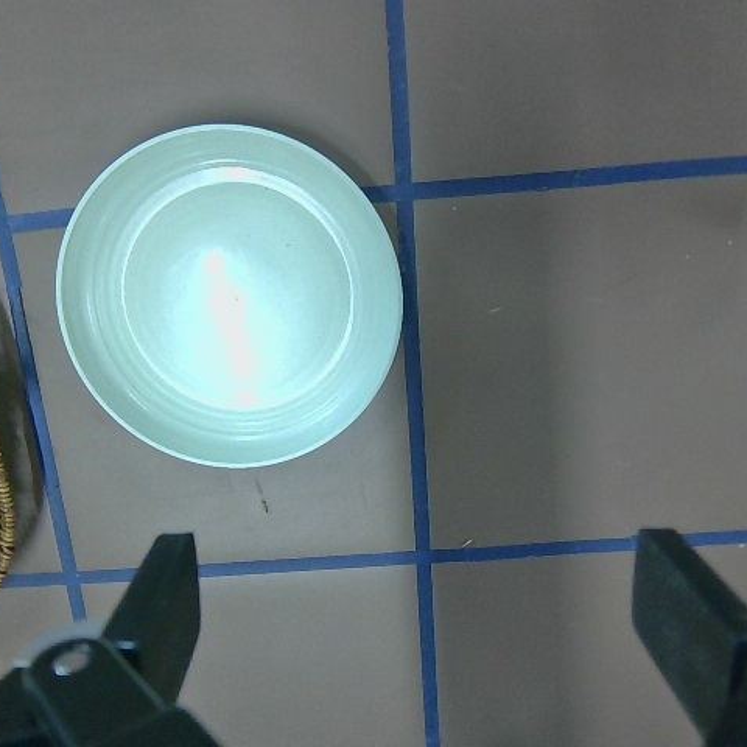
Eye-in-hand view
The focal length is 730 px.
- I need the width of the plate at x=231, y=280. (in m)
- 0.193 m
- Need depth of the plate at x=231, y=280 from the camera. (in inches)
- 16.7 in
